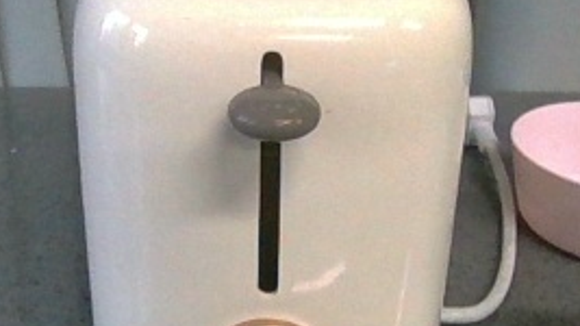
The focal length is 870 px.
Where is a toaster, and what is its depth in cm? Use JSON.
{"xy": [270, 103], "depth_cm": 22.4}
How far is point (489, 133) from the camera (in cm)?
52.5
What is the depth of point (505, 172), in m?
0.480
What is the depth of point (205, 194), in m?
0.256
